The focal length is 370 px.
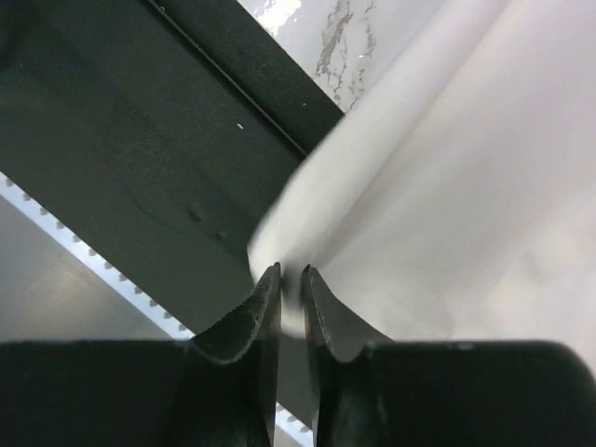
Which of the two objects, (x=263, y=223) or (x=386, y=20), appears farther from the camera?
(x=263, y=223)

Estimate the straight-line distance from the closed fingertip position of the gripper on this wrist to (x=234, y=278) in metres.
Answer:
0.055

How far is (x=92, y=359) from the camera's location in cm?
3.3

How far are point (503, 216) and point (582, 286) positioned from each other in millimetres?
56

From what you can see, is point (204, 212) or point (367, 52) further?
point (204, 212)

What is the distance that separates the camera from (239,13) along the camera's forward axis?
15.6 centimetres

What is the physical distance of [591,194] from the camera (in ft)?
0.519

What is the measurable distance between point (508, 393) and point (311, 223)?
0.131 metres

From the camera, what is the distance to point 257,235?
0.185 meters

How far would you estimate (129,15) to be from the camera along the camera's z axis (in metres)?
0.159

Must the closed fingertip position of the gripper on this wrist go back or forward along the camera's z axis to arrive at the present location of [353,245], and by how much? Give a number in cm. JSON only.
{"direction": "forward", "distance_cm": 2.1}

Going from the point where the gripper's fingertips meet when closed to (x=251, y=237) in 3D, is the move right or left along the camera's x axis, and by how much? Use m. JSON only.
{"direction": "left", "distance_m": 0.021}

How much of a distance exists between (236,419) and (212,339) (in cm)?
2.2

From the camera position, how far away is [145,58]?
164 millimetres

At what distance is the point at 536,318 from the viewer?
0.594 feet

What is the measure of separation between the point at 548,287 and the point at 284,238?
5.13 inches

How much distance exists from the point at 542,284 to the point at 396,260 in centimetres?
7.2

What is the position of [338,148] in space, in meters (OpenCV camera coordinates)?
(0.018, -0.033, 0.158)

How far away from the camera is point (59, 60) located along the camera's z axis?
0.550 ft

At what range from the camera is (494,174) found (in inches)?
6.26

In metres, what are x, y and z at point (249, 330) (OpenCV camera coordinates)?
(-0.011, 0.025, 0.085)

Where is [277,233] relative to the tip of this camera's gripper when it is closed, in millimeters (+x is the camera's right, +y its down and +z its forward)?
(-6, -17, 19)

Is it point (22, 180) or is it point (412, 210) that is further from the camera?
point (22, 180)

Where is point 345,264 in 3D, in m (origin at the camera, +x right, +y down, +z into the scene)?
(0.023, 0.019, 0.173)

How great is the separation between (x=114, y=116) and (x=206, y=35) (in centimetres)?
5.9
